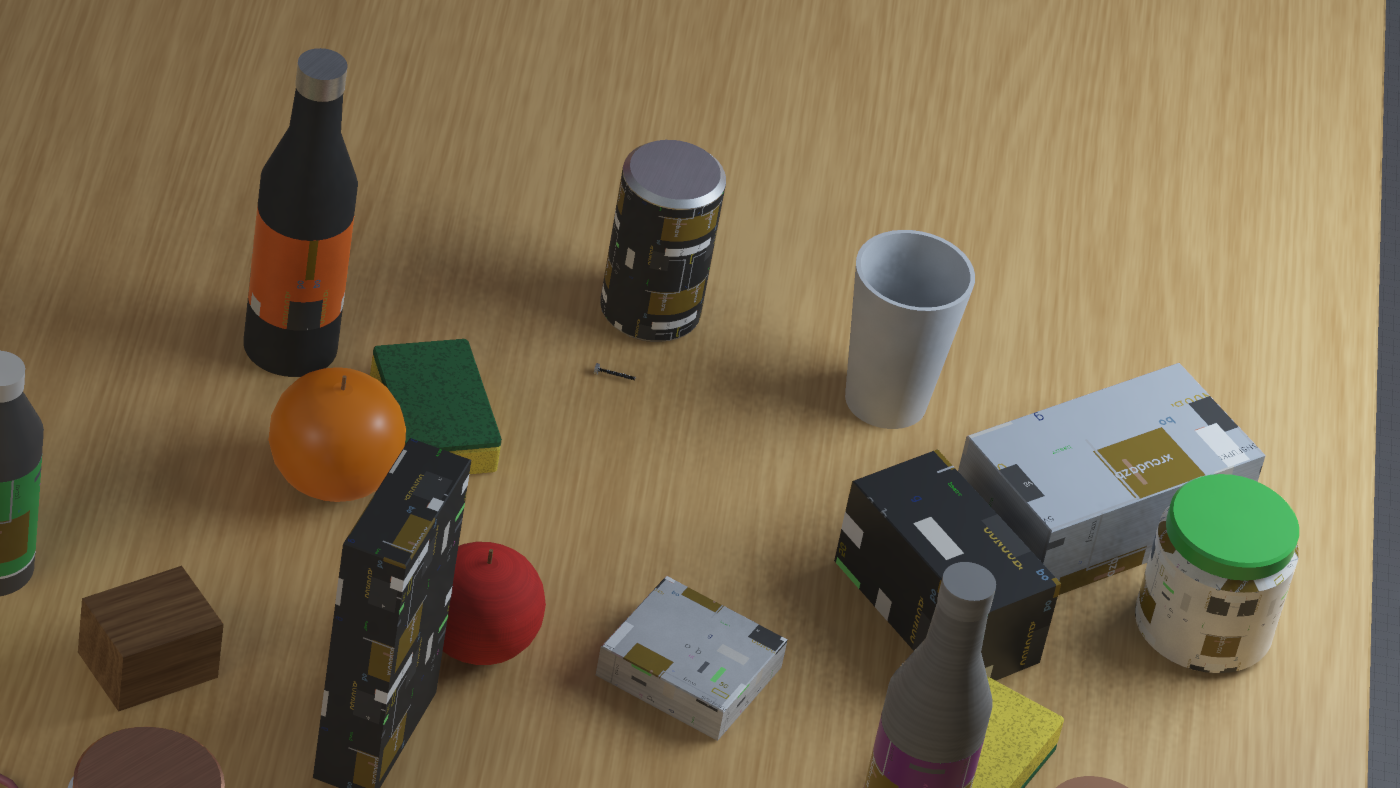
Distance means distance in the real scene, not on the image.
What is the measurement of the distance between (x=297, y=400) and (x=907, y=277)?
41.2cm

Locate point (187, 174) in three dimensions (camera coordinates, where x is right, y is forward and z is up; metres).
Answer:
(-0.336, 3.226, 0.144)

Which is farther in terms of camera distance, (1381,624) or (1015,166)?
(1381,624)

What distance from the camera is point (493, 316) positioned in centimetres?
316.7

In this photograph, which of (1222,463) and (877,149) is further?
(877,149)

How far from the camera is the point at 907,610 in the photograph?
2989 mm

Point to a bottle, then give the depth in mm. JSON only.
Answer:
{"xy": [303, 229], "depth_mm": 3015}

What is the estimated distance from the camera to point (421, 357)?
3.086m

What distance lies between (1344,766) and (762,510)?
394 mm

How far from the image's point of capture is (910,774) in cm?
278.3

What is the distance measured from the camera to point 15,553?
9.532 ft

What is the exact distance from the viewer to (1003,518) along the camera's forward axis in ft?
9.979

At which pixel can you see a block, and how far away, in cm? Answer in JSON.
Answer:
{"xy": [150, 638], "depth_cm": 285.2}

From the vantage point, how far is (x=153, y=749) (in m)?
2.663

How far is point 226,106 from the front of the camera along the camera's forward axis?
3281mm

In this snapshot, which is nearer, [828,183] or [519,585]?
[519,585]

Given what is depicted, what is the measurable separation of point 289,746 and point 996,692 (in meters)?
0.424

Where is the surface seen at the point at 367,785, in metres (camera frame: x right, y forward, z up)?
(-0.192, 2.840, -0.226)

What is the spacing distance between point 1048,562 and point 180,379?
55.5 centimetres
